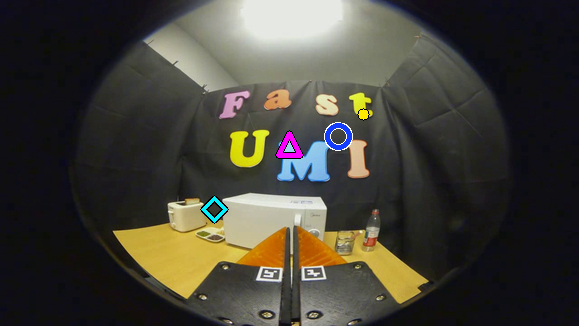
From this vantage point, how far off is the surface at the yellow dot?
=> The estimated depth of the surface at the yellow dot from the camera is 99.0 cm.
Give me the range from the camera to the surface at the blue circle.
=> Measured from the camera, the surface at the blue circle is 97.4 cm away.
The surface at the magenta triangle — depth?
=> Judging by eye, the surface at the magenta triangle is 100.2 cm from the camera.
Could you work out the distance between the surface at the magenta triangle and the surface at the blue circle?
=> Going straight from the surface at the magenta triangle to the surface at the blue circle covers 34.7 cm.
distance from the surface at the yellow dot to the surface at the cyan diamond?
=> The distance from the surface at the yellow dot to the surface at the cyan diamond is 140.6 cm.
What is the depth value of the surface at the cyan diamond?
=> The range from the camera to the surface at the cyan diamond is 95.7 cm.
